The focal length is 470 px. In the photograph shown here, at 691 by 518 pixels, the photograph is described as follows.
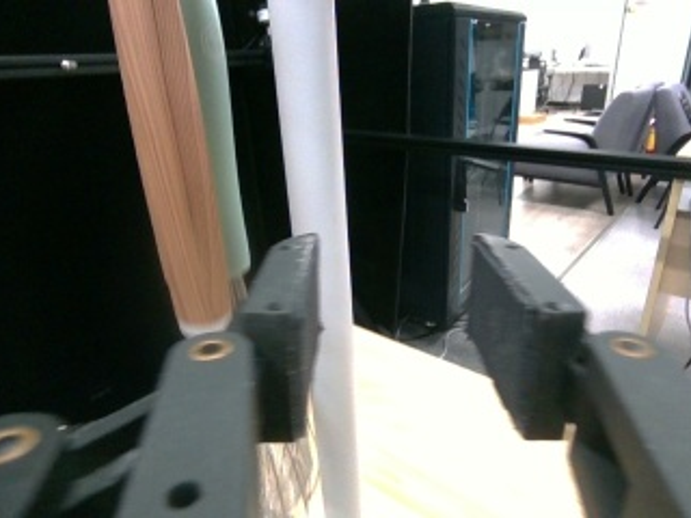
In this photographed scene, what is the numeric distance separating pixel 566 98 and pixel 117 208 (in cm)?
443.8

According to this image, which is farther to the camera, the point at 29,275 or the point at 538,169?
the point at 538,169

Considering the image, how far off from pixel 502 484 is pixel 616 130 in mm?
3106

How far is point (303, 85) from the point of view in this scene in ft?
0.46

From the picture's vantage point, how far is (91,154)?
107.4 centimetres

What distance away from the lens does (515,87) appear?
186.0cm

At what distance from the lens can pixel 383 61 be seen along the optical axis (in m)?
1.32

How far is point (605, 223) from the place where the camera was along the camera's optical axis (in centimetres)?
278.5

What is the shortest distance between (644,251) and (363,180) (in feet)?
5.77

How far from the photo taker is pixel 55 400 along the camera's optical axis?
1.17m

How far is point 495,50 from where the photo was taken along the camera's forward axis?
1.64m

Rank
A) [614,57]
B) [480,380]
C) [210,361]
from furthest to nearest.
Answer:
[614,57] → [480,380] → [210,361]

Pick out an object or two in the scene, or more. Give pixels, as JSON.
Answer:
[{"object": "pole", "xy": [312, 162]}]

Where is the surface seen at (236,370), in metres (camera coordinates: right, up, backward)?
(-0.015, -0.015, -0.065)

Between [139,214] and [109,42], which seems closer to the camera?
[109,42]

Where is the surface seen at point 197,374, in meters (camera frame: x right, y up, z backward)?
(-0.020, -0.016, -0.065)

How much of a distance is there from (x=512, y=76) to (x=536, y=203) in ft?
5.26

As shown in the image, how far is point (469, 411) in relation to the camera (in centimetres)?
51.1
